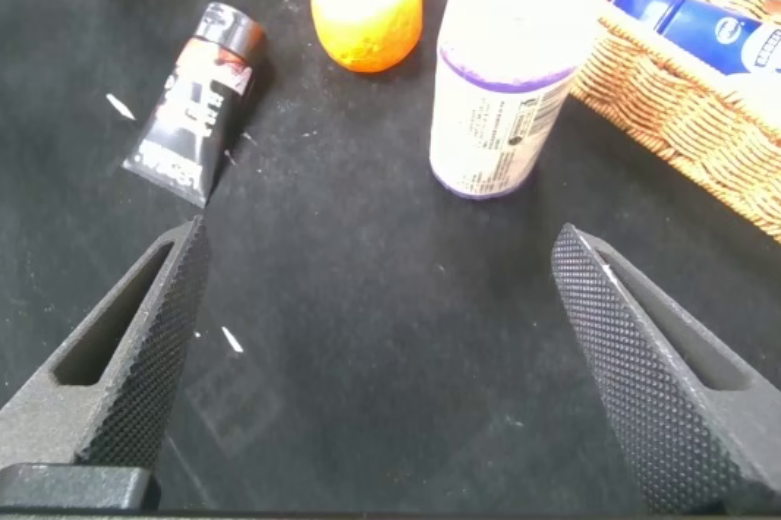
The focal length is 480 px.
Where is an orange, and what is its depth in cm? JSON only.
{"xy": [369, 22], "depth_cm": 28.3}
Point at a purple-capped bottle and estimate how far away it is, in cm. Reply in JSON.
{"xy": [516, 35], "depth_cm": 19.3}
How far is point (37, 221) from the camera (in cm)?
34.6
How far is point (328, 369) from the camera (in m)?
0.280
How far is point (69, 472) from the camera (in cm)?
6.4
